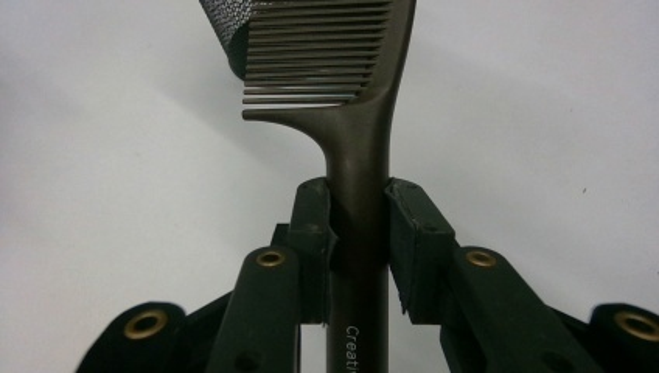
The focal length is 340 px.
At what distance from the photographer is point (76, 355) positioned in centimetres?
17.3

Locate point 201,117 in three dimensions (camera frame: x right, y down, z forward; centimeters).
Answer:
(-9.0, -4.8, 23.7)

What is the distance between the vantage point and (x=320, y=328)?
0.539ft

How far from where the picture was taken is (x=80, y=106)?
0.259 metres

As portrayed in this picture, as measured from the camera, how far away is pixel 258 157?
215 mm

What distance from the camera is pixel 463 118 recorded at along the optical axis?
207 mm

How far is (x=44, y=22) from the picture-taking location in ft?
1.045

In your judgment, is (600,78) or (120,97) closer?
(600,78)

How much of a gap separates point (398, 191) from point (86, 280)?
19.5 centimetres

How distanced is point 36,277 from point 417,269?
0.756ft

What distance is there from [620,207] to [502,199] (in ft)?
0.185

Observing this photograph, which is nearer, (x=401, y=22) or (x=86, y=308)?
(x=401, y=22)

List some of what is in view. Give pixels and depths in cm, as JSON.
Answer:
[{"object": "comb", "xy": [350, 101], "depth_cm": 9.1}]

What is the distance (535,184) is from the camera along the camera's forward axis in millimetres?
183

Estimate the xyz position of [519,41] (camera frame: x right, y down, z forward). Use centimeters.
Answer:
(13.1, -9.9, 23.0)

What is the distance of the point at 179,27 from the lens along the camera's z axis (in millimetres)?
289

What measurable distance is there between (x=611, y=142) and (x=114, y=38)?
1.239ft
